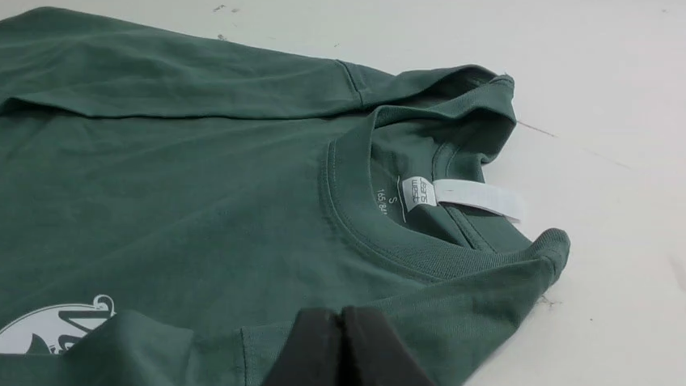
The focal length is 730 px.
Does the white neck tag near (479, 197) fall at a range of less than 240 mm from the camera? Write 1 for yes and 0 for no.
Answer:
0
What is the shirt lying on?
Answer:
A white surface
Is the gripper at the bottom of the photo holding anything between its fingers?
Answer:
No, nothing
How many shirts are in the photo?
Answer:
One
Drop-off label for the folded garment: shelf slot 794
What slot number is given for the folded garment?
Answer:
794
